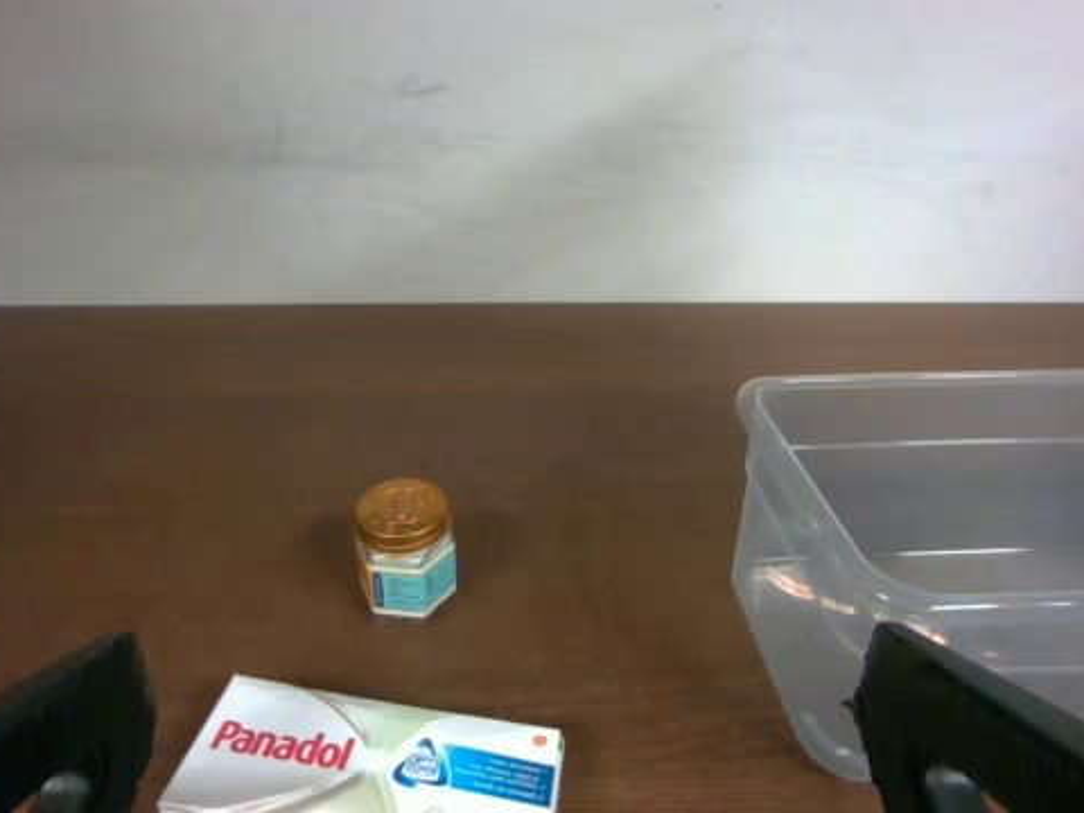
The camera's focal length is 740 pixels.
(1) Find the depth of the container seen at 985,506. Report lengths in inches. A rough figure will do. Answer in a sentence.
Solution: Measured from the camera, the container seen at 985,506 is 14 in away.
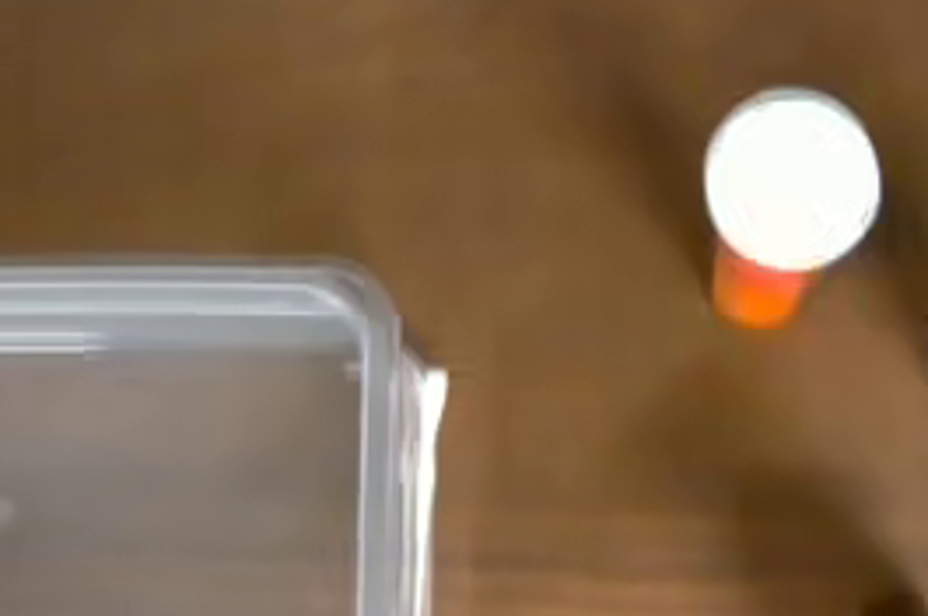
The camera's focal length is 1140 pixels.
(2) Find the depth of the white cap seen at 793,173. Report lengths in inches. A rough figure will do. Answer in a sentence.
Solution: Measured from the camera, the white cap seen at 793,173 is 9 in away.
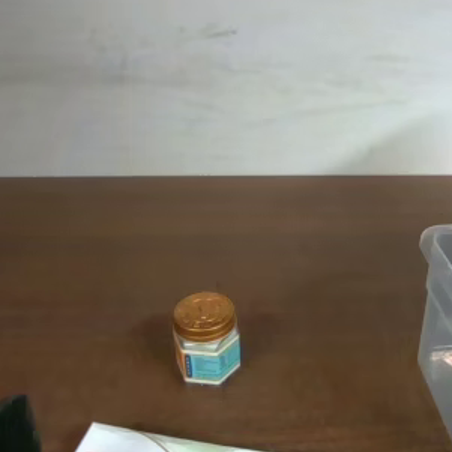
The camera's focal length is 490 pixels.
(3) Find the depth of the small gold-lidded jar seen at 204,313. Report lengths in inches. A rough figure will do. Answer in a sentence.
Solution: Measured from the camera, the small gold-lidded jar seen at 204,313 is 12 in away.
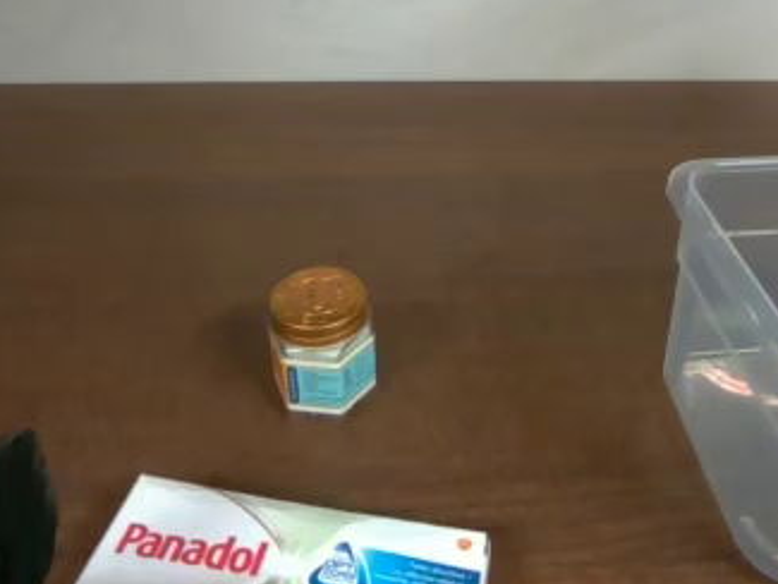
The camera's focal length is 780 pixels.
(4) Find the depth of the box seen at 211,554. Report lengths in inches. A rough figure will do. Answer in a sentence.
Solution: Measured from the camera, the box seen at 211,554 is 9 in away.
